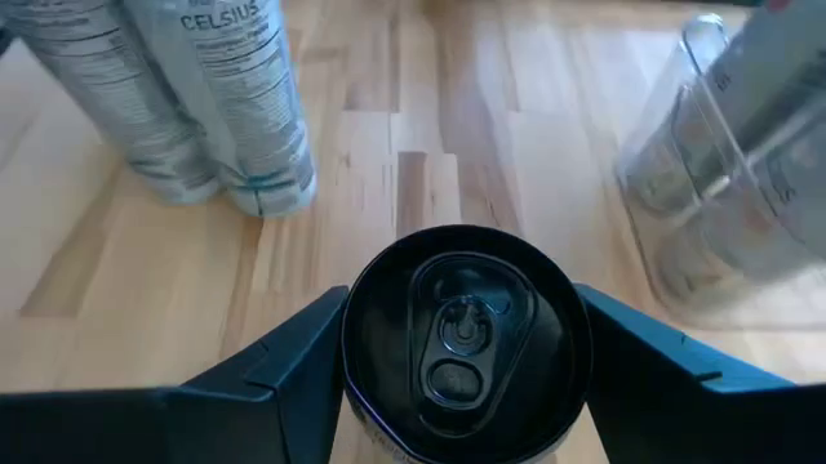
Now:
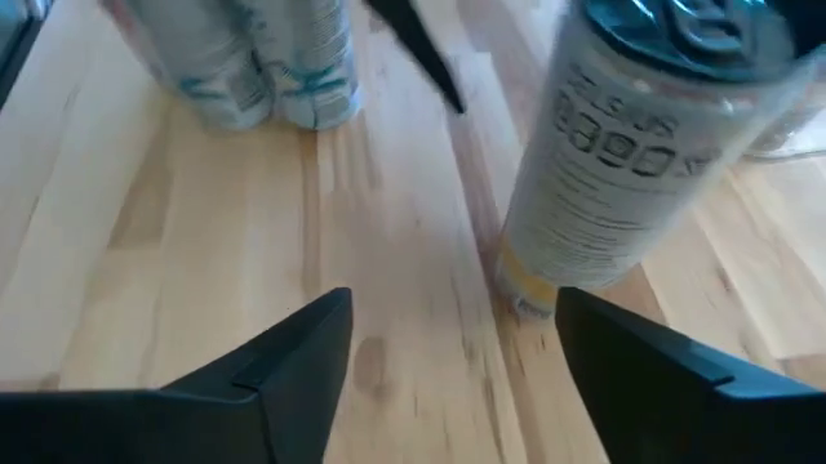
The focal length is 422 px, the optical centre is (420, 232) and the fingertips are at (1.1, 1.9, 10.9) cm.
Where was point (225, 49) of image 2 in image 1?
[171, 139]
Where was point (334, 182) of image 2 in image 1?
[269, 278]
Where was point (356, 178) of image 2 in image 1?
[292, 276]
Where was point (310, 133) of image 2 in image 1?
[256, 219]
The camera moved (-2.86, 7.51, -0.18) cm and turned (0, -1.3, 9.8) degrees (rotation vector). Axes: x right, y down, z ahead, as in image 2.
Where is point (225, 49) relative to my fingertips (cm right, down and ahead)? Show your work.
Same point in image 1: (171, 139)
Lens distortion: small
Corrected for the turn = (171, 139) rotated by (0, 1.3, -9.8) degrees = (172, 183)
Parallax in y = 183 - 49 = 134 px
Pixels from centre = 183 - 232 = -49 px
Depth = (focal length * move down - pixels from centre * move ahead) / parallax = (422 * 7.51 - (-49) * (-0.18)) / 134 = (3169.22 - 8.82) / 134 = 3160.4 / 134 = 23.6 cm
Right of the camera ≈ -11.1 cm
Down from the camera ≈ -10.4 cm
Offset = (right, down, depth) - fingertips = (-11.1, -10.4, 23.6) - (1.1, 1.9, 10.9) = (-12.2, -12.3, 12.7) cm
Would closing now pinch that exact spot? no
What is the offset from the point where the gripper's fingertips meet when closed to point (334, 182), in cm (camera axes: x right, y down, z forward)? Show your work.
Same point in image 1: (269, 278)
Lens distortion: small
Corrected for the turn = (269, 278) rotated by (0, 1.3, -9.8) degrees = (290, 302)
Parallax in y = 302 - 182 = 120 px
Pixels from centre = 302 - 232 = 70 px
Depth = (focal length * move down - pixels from centre * move ahead) / parallax = (422 * 7.51 - 70 * (-0.18)) / 120 = (3169.22 - (-12.6)) / 120 = 3181.82 / 120 = 26.5 cm
Right of the camera = (x - centre x) * depth / focal length = (334 - 420) * 26.5 / 422 = -5.4 cm
Down from the camera = (y - centre y) * depth / focal length = (182 - 232) * 26.5 / 422 = -3.1 cm
Offset = (right, down, depth) - fingertips = (-5.4, -3.1, 26.5) - (1.1, 1.9, 10.9) = (-6.5, -5.0, 15.6) cm
Would closing now pinch that exact spot? no
